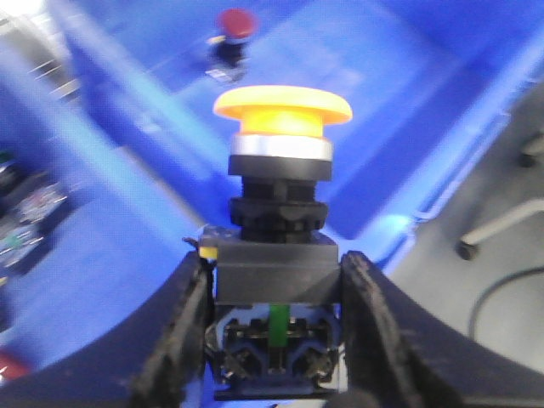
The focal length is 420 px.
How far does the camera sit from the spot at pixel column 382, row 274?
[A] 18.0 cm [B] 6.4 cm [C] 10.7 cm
C
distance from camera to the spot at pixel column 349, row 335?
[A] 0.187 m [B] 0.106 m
B
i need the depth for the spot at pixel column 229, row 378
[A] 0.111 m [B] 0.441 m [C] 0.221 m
A
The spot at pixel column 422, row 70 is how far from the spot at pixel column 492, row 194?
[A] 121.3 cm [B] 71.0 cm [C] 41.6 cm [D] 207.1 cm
A
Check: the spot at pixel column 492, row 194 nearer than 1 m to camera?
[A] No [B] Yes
A
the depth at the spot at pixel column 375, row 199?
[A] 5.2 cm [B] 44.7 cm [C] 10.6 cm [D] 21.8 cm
B
